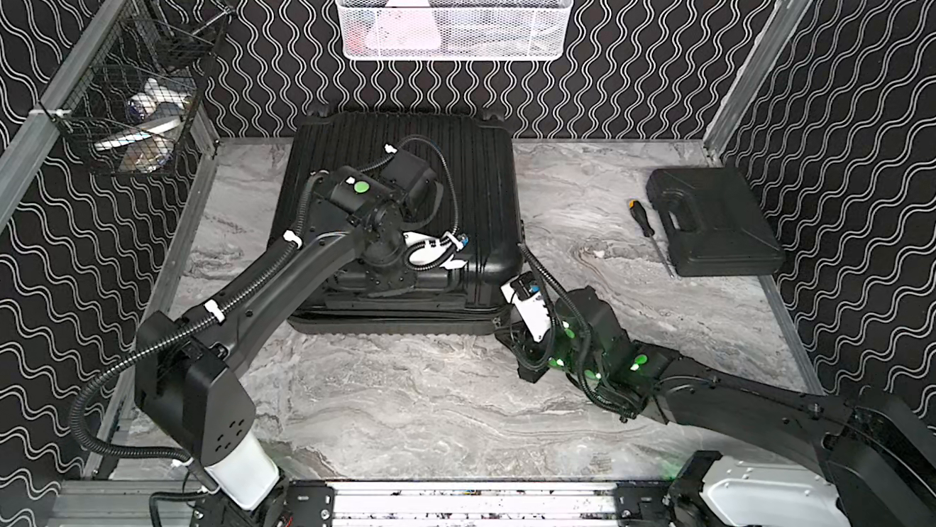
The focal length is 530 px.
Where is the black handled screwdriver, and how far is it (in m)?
(639, 212), 1.082 m
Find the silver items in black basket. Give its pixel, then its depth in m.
(154, 114), 0.872 m
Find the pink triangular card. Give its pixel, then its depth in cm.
(407, 23), 88.5 cm
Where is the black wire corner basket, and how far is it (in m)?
(128, 103), 0.856 m
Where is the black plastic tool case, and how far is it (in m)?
(712, 220), 1.020 m
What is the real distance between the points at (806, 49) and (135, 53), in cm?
124.2
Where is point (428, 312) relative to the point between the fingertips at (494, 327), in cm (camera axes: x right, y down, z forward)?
-10.3, -2.5, -0.6
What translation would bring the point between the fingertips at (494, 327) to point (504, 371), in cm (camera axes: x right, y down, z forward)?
2.3, 9.0, 5.9
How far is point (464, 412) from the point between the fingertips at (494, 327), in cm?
14.8
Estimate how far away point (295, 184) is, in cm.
86.6
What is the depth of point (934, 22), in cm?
70.9
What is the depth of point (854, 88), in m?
0.841
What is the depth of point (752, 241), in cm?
98.1
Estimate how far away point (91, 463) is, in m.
0.842
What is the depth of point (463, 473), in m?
0.794
